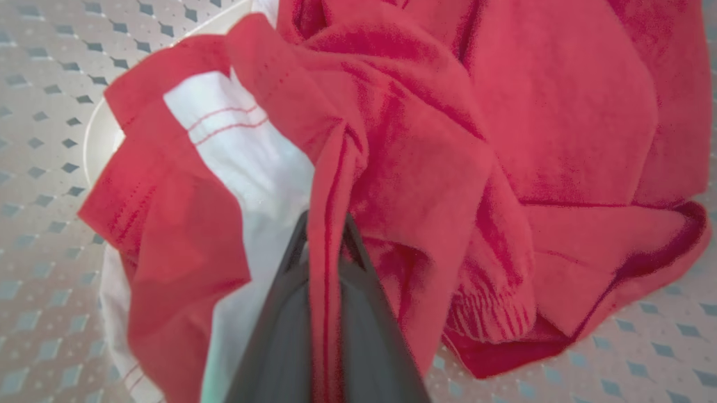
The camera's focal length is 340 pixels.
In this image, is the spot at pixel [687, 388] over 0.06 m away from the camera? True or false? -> True
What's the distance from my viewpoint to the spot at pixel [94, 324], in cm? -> Roughly 14.0 cm.
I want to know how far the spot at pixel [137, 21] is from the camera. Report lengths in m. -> It's 0.119 m away.
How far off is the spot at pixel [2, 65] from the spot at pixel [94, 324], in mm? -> Best guess: 109 mm.
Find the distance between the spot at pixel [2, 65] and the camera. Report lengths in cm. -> Around 9.1 cm.
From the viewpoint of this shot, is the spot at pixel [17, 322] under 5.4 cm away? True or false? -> False
